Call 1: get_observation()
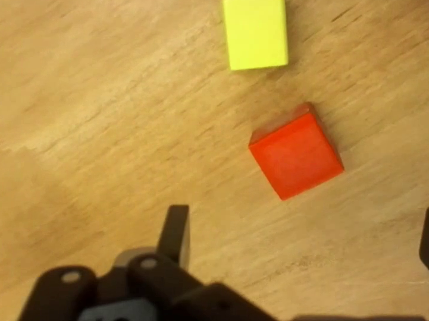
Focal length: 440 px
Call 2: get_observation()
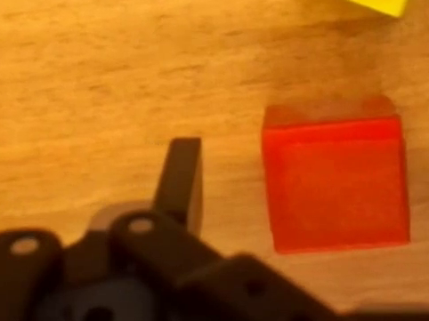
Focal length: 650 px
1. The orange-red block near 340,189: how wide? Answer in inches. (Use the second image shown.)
1.4 inches
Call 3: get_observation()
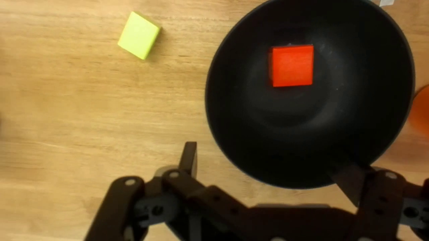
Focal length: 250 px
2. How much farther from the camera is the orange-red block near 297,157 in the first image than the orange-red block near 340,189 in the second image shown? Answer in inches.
1.9 inches
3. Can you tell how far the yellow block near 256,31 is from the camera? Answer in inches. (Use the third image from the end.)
8.0 inches
